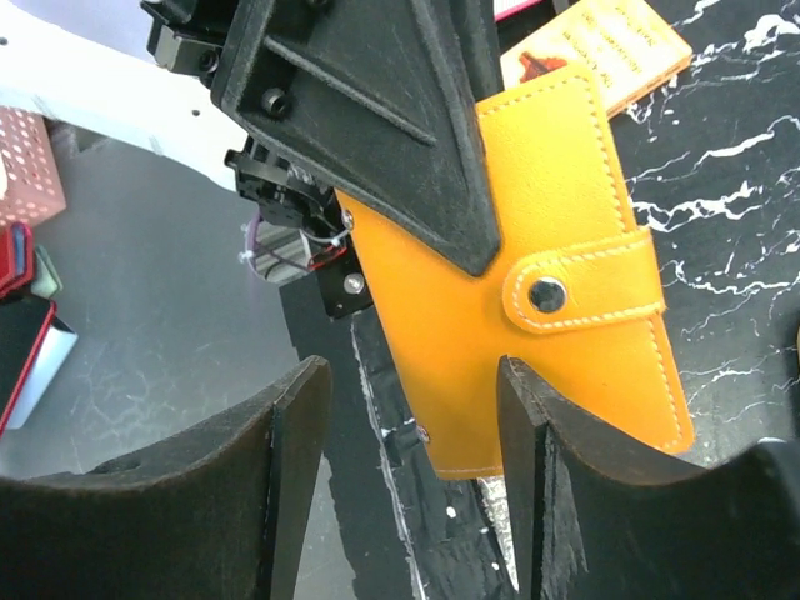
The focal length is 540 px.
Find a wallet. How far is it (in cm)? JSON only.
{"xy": [461, 319], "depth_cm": 15.6}
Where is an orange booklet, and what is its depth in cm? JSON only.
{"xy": [608, 34], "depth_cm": 47.0}
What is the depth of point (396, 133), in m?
0.14
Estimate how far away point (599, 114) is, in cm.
12.9
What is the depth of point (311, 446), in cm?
12.6
